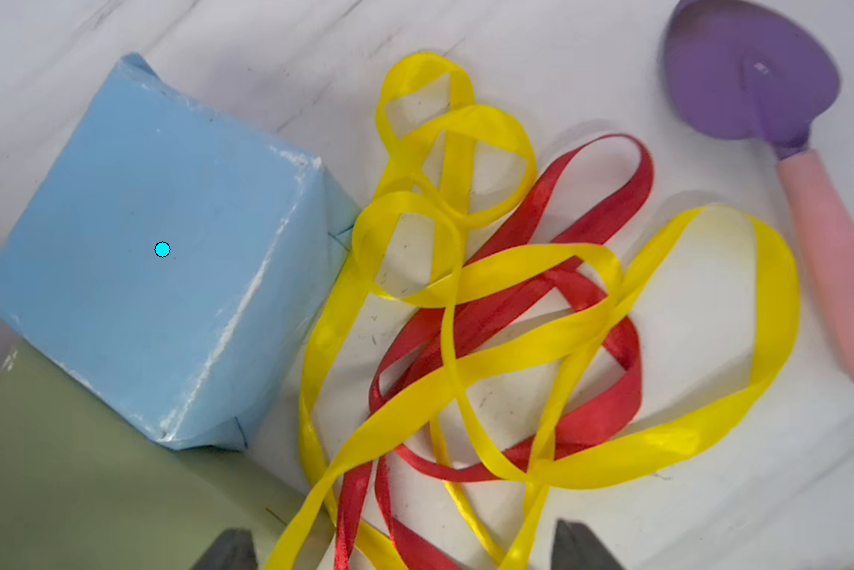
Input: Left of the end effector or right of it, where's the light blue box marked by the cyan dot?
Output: Left.
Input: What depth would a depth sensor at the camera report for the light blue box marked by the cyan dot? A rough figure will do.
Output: Around 0.23 m.
